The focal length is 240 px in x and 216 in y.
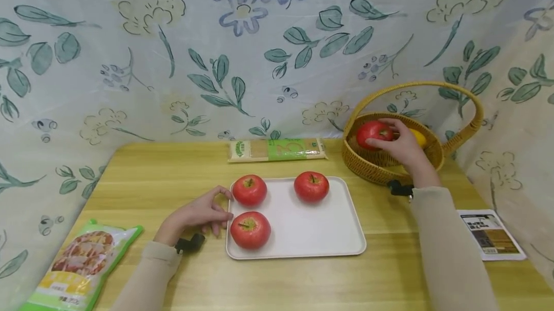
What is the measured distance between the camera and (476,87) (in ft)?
2.089

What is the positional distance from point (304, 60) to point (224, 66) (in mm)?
183

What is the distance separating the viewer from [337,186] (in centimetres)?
63.3

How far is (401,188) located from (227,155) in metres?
0.451

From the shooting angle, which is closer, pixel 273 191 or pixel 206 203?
pixel 206 203

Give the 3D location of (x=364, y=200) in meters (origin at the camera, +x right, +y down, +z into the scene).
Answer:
(0.215, 0.124, 0.615)

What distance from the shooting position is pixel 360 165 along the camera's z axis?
62.6 cm

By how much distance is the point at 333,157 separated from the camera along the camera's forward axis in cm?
70.9

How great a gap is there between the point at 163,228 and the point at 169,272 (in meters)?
0.090

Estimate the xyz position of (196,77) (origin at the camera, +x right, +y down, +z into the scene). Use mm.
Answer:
(-194, -209, 565)

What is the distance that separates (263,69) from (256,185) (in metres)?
0.305

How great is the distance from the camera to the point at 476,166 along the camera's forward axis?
64.4 centimetres

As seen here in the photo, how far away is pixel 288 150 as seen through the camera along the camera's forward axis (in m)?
0.699

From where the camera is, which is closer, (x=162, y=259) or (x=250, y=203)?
(x=162, y=259)

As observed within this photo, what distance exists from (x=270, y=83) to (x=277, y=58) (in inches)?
2.83

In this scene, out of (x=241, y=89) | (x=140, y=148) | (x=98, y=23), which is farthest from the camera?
(x=140, y=148)

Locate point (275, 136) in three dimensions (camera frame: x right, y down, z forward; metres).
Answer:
(-0.006, -0.067, 0.749)

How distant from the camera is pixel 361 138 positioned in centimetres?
59.9

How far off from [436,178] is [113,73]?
0.743 m

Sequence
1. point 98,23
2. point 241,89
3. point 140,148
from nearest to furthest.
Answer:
1. point 98,23
2. point 241,89
3. point 140,148

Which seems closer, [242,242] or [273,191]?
[242,242]

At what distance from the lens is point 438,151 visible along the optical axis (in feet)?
2.129

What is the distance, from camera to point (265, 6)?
0.454 metres
